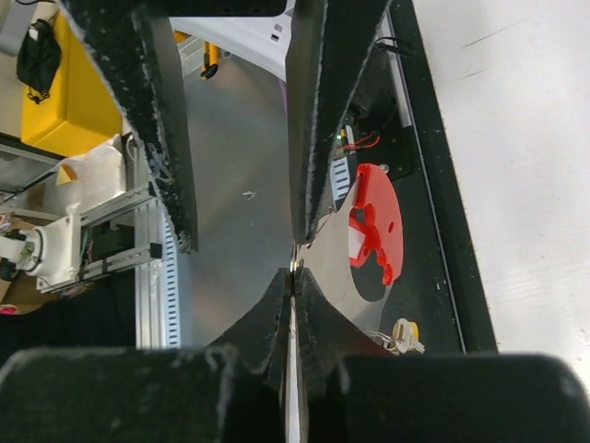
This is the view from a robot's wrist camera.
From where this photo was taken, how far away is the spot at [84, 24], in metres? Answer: around 0.083 metres
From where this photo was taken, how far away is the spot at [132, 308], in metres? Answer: around 0.813 metres
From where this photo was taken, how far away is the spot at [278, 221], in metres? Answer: around 0.617 metres
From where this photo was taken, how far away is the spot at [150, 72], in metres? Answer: around 0.091 metres
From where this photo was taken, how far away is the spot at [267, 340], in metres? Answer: around 0.080 metres
